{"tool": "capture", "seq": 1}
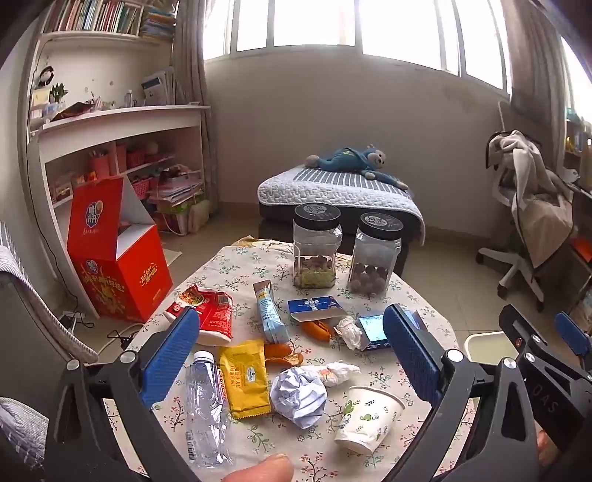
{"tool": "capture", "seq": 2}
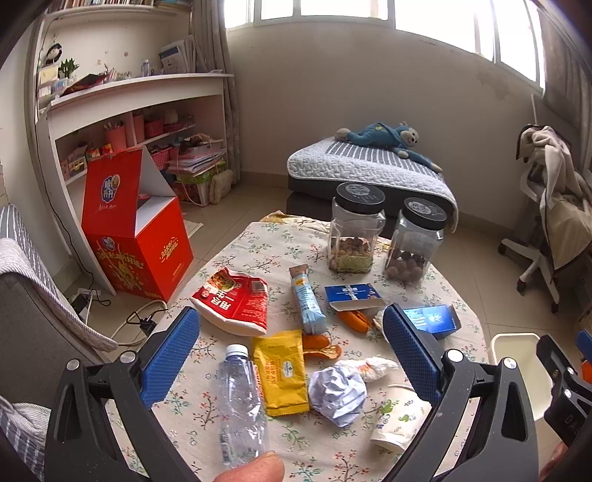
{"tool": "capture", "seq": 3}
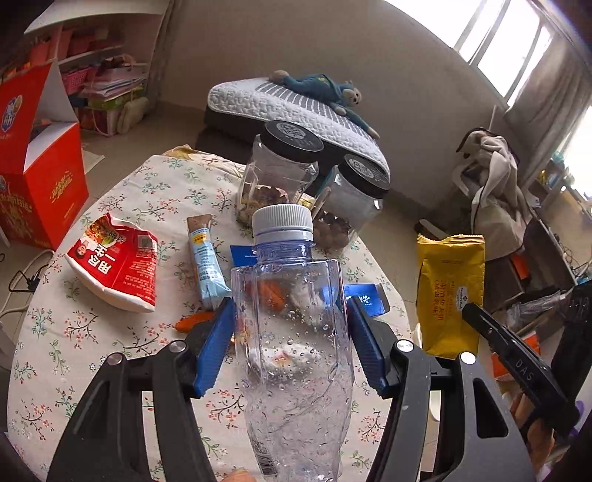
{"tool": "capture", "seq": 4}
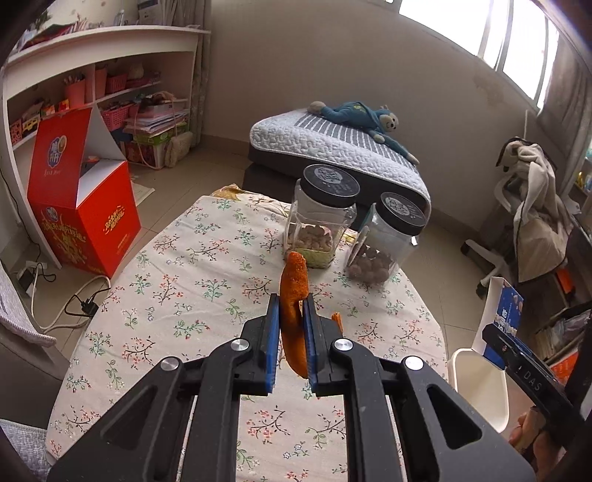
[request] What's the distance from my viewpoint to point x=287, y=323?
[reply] about 11.0 cm
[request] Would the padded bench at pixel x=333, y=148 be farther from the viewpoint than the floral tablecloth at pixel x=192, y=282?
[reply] yes
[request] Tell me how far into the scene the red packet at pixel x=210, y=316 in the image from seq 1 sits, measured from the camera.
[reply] about 36.4 cm
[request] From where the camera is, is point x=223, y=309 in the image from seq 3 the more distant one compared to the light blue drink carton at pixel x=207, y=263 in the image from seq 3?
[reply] no
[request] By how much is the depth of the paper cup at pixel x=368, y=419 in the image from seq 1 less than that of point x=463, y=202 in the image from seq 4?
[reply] 90.3 cm
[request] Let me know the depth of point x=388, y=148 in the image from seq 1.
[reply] about 110.2 cm
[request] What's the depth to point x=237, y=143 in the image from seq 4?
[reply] about 120.8 cm
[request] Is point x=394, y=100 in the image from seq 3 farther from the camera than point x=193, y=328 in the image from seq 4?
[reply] yes
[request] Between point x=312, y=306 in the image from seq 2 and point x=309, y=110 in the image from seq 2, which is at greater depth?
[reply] point x=309, y=110 in the image from seq 2
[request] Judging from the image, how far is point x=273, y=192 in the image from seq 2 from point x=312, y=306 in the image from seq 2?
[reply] about 102.4 cm
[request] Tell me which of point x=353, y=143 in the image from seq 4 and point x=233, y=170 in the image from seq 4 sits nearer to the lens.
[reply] point x=353, y=143 in the image from seq 4
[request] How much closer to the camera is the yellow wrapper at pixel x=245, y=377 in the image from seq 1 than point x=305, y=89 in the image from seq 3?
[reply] 42.8 cm
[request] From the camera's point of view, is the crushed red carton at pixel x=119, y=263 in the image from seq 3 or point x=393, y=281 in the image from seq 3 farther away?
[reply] point x=393, y=281 in the image from seq 3
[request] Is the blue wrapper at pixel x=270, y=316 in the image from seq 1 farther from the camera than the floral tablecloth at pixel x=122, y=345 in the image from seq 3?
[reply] yes
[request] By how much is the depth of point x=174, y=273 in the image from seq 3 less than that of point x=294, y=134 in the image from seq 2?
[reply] 95.2 cm
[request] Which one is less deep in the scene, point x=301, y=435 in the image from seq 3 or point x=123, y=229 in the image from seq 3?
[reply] point x=301, y=435 in the image from seq 3
